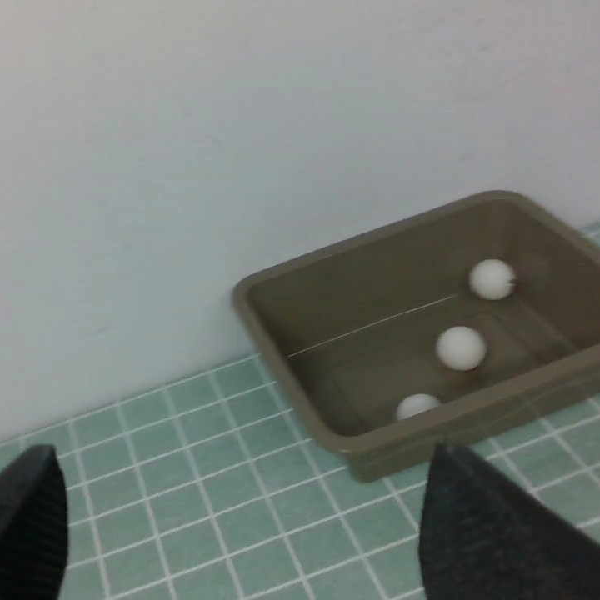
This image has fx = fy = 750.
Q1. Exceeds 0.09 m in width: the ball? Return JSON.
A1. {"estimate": false}

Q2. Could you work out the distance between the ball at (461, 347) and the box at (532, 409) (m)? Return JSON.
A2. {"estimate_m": 0.08}

